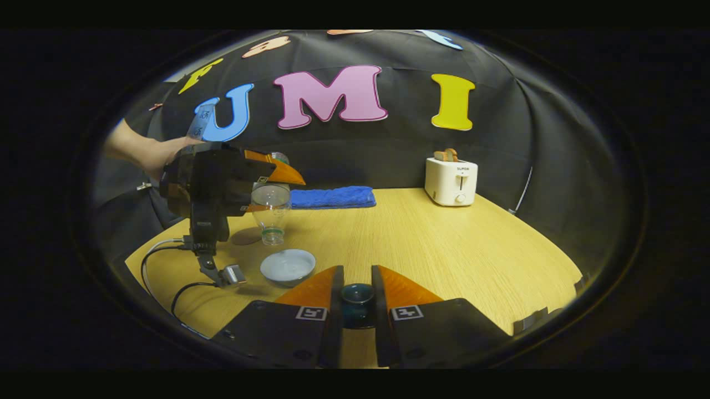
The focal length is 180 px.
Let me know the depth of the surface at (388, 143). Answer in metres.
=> 0.609
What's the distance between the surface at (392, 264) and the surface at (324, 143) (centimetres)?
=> 52.5
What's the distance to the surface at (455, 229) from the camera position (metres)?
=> 0.382
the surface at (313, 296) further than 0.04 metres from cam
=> Yes.
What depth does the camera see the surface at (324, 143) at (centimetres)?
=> 61.0
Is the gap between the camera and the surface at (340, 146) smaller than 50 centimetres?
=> No.
